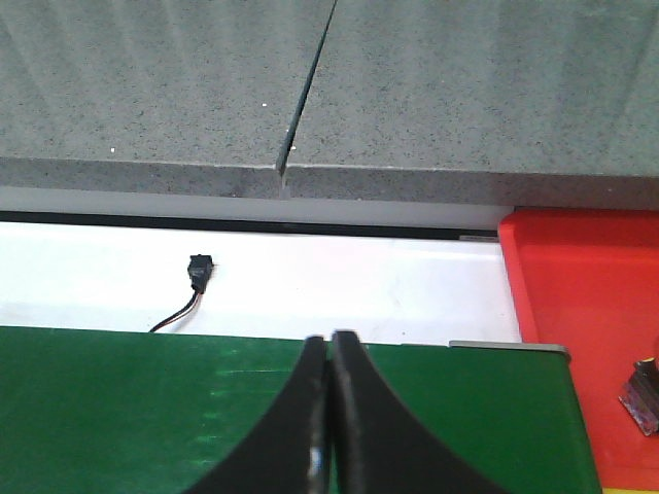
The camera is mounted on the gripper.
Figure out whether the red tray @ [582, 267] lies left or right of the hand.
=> Easy: right.
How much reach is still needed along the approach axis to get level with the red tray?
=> Roughly 34.7 cm ahead of the tips.
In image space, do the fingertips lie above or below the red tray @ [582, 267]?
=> In the picture, the fingertips are below the red tray @ [582, 267].
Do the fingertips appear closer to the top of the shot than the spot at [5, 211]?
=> No.
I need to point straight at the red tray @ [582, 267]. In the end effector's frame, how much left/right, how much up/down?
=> Move the gripper 23.7 cm to the right and 12.7 cm down.
